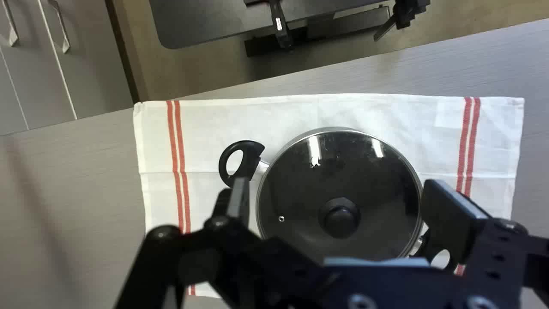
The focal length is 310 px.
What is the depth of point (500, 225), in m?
0.12
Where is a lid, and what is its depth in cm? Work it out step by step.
Position in the image: (343, 176)
Edges: (337, 127), (339, 256)
Span in the image = √((339 − 337)² + (256 − 127)²) = 129 px
Actual span ≈ 20.5 cm
Depth = focal length × actual span ÷ span in the image = 310 × 20.5 ÷ 129 = 49.3 cm
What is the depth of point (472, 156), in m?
0.54
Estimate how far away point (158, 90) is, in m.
1.49
